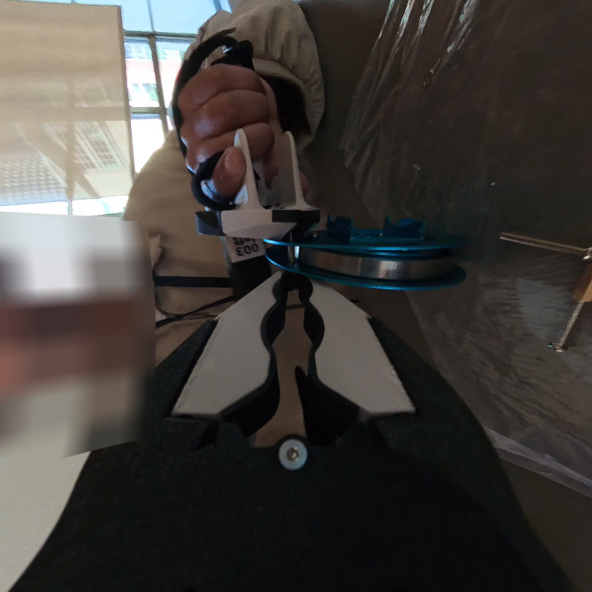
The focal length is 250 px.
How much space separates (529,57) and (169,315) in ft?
1.285

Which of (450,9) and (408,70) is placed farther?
(408,70)

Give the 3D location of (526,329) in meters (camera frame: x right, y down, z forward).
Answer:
(0.121, 0.018, 0.131)

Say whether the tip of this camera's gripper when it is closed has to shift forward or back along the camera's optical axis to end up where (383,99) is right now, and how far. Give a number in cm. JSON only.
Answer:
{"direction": "forward", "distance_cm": 4.4}

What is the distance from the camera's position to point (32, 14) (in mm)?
2234

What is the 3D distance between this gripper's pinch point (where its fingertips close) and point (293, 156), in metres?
0.068

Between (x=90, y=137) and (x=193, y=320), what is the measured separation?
286.7 cm

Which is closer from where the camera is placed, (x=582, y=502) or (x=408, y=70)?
(x=582, y=502)

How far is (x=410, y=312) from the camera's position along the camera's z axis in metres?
0.214

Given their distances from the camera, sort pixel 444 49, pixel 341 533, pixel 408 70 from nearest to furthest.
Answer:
1. pixel 341 533
2. pixel 444 49
3. pixel 408 70

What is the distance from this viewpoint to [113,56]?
2.357 meters

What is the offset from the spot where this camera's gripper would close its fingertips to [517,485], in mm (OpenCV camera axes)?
(137, 132, 0)

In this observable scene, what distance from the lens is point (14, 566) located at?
97.7 centimetres

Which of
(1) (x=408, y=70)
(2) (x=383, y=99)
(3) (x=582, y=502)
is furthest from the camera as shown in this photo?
(2) (x=383, y=99)

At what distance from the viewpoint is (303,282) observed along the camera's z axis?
12.5 centimetres

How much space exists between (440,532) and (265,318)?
2.79 inches

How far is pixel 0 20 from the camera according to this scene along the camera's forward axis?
2156 millimetres

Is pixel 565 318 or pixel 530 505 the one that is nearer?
pixel 565 318

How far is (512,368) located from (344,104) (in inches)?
10.51

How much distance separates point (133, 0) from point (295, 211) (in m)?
4.704

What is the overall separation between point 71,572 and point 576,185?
185 mm

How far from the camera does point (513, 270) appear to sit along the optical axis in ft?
0.430

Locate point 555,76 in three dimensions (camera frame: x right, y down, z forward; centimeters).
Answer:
(10.6, -9.0, 10.1)

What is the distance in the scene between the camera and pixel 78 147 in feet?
7.049

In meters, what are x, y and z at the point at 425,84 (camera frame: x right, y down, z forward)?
(0.082, -0.135, 0.158)

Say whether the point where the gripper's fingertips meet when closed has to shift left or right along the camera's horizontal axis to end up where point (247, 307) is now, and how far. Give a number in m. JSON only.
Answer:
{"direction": "left", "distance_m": 0.019}

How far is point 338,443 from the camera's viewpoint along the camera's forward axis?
5.6 cm
